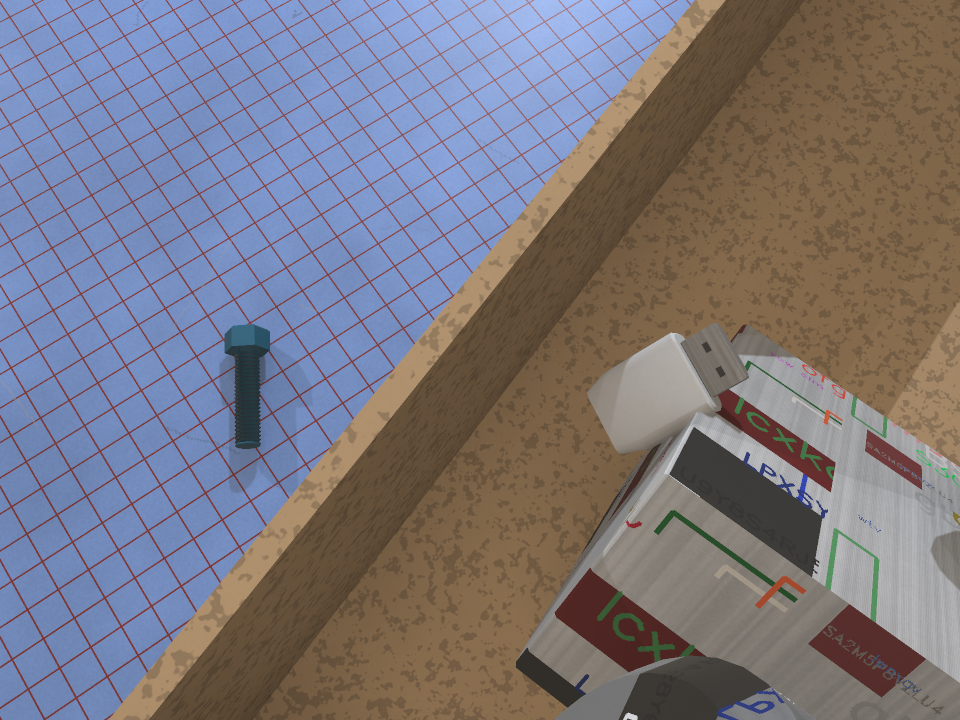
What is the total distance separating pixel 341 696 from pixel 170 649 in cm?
11.9

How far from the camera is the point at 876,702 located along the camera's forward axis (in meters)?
0.172

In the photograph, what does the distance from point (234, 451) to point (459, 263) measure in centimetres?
9.6

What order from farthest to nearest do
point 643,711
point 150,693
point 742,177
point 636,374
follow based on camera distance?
1. point 742,177
2. point 636,374
3. point 150,693
4. point 643,711

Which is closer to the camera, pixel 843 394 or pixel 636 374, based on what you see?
pixel 636 374

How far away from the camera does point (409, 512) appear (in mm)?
277

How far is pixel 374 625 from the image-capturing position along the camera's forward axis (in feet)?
0.891

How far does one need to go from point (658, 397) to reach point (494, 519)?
94mm

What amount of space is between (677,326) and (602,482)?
59 millimetres

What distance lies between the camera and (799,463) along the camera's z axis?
0.667 feet

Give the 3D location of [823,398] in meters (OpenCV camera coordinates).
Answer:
(0.090, 0.010, 0.240)

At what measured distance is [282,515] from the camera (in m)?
0.165

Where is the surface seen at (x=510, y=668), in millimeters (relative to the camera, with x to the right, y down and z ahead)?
(9, 90, 269)

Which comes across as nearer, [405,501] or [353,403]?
[405,501]

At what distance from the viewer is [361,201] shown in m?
0.317

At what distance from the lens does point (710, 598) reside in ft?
0.587

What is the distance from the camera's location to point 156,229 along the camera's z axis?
0.311m
